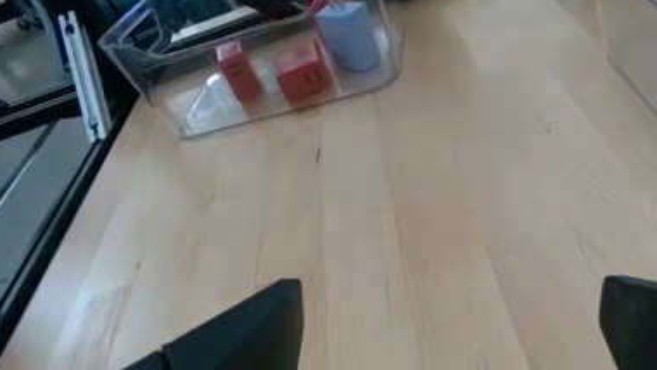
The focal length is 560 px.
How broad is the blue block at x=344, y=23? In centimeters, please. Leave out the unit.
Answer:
4.4
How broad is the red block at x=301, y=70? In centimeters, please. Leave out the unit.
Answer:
4.5
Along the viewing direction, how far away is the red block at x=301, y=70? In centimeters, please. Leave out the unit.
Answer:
50.0
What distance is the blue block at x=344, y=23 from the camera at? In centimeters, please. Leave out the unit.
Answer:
48.4
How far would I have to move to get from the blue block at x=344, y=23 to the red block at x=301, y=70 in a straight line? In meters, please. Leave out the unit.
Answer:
0.056
